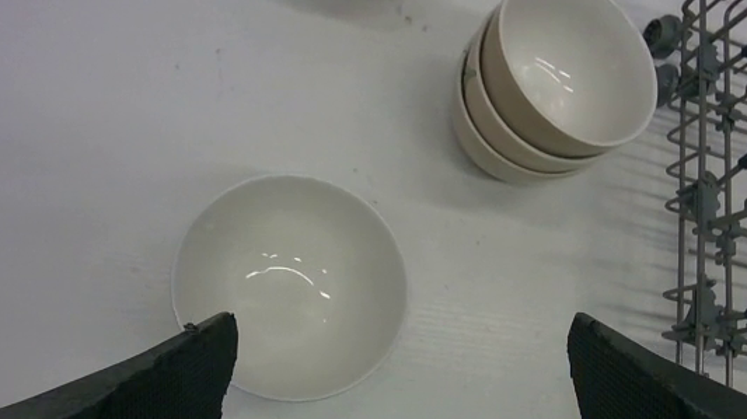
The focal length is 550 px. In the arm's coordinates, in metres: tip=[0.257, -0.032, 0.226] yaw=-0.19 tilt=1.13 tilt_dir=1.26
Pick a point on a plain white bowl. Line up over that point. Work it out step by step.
Plain white bowl: at (491, 125)
Spot straight below the gripper: (338, 379)
Gap right in the image ≈ 0.083 m
Gap up in the image ≈ 0.151 m
Image right, in the arm's axes = (cos(yaw), sin(yaw)) = (cos(-0.19), sin(-0.19)) = (0.982, -0.189)
Image up, in the arm's axes = (-sin(yaw), cos(yaw)) = (0.189, 0.982)
Move = gap right × image right + gap up × image up = 0.083 × (0.982, -0.189) + 0.151 × (0.189, 0.982) = (0.110, 0.133) m
New position = tip + move = (0.257, -0.032) + (0.110, 0.133) = (0.367, 0.101) m
Length of the move = √(0.110² + 0.133²) = 0.173 m
Lined up already (within 0.02 m)? 0.173 ≥ 0.02, so no
